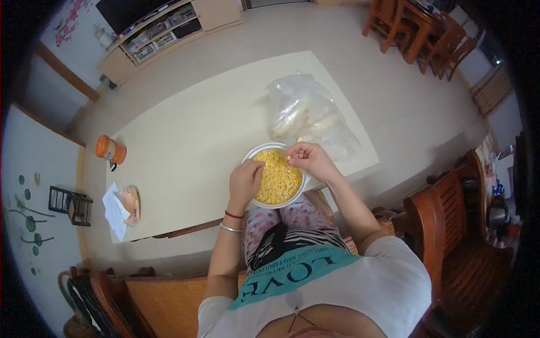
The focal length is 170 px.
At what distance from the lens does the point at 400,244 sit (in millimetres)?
213

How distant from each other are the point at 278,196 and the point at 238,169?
132 millimetres

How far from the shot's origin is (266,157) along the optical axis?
49.3cm

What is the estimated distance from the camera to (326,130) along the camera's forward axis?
0.513m

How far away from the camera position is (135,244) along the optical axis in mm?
1097

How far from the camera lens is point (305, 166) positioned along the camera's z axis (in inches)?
14.87

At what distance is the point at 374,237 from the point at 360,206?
94 mm

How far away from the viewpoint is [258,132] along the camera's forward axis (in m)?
0.582

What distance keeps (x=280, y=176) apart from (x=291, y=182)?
37mm

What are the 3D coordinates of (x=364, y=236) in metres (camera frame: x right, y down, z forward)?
(0.243, 0.148, 0.346)

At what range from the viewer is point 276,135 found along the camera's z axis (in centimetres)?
52.9

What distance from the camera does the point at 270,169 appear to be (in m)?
0.489

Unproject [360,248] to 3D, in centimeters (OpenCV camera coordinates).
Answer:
(23.7, 17.9, 34.7)

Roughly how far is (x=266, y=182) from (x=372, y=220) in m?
0.299

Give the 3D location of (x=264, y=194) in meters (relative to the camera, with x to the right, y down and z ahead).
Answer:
(0.002, 0.052, 0.458)

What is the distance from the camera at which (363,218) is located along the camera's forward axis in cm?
35.0

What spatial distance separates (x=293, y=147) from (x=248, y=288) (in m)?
0.312
